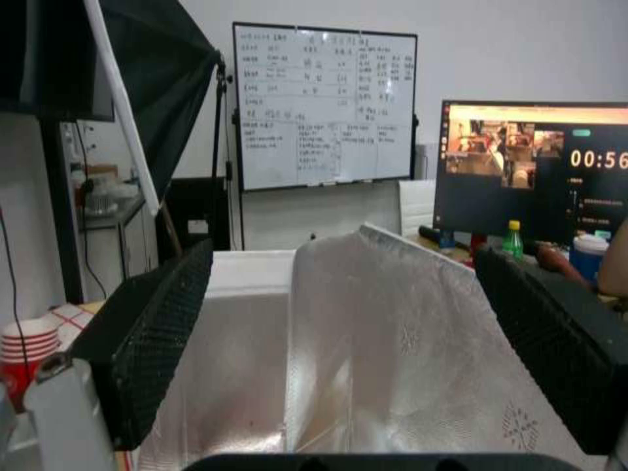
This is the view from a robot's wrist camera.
Prompt: How much distance separates the camera from the point at (536, 366)?
Options: 9 centimetres | 17 centimetres
Response: 9 centimetres

Prompt: Pick the nearer of the point at (366, 89) and the point at (87, 314).
Options: the point at (87, 314) | the point at (366, 89)
Response: the point at (87, 314)

Prompt: I'm trying to tell which is farther from the camera, the point at (102, 229) or the point at (475, 147).
Options: the point at (475, 147) | the point at (102, 229)
Response: the point at (102, 229)

Prompt: The point at (108, 69) — depth?
Options: 176 centimetres | 47 centimetres | 24 centimetres | 91 centimetres
Response: 91 centimetres

Prompt: Could you tell me how far apart the point at (102, 229) and the point at (475, 147) really are?
Options: 161 centimetres | 714 centimetres | 339 centimetres
Response: 161 centimetres

Prompt: how far away is the point at (98, 78) from the point at (87, 314)
Options: 59 centimetres | 101 centimetres
Response: 59 centimetres

